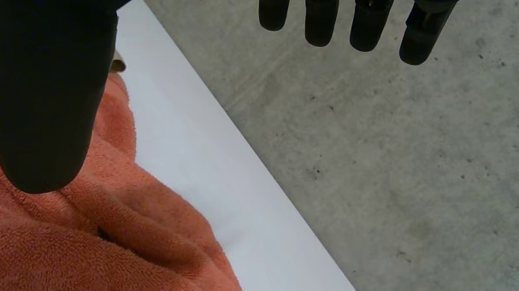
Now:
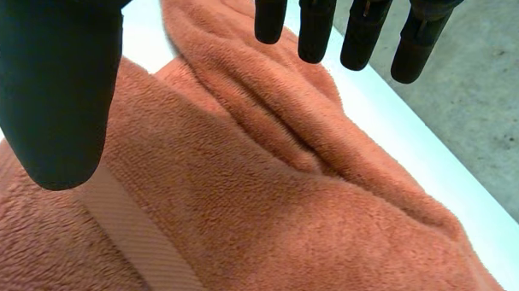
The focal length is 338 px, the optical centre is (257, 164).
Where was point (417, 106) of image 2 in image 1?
[249, 135]
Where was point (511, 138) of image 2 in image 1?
[318, 170]
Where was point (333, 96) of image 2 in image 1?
[126, 131]
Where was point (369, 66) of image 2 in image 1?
[211, 93]
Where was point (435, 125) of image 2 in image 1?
[263, 153]
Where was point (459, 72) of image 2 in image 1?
[282, 109]
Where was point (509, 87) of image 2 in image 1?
[317, 127]
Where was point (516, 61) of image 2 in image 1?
[321, 106]
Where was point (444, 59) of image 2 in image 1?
[271, 96]
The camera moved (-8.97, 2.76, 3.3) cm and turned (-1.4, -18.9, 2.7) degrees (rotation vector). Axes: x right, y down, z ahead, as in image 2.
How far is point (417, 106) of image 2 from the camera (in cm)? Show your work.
Same point in image 1: (249, 135)
Lens distortion: small
Corrected for the turn = (249, 135) rotated by (1.4, 18.9, -2.7) degrees = (362, 123)
Shift in x = 362 - 417 = -55 px
Pixels from centre = 362 - 257 = 105 px
Depth = (focal length * move right - pixels from centre * move ahead) / shift = (338 * (-8.97) - 105 * 3.3) / (-55) = (-3031.86 - 346.5) / (-55) = -3378.36 / (-55) = 61.4 cm
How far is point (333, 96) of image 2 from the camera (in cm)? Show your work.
Same point in image 1: (126, 131)
Lens distortion: small
Corrected for the turn = (126, 131) rotated by (1.4, 18.9, -2.7) degrees = (242, 128)
Shift in x = 242 - 333 = -91 px
Pixels from centre = 242 - 257 = -15 px
Depth = (focal length * move right - pixels from centre * move ahead) / shift = (338 * (-8.97) - (-15) * 3.3) / (-91) = (-3031.86 - (-49.5)) / (-91) = -2982.36 / (-91) = 32.8 cm
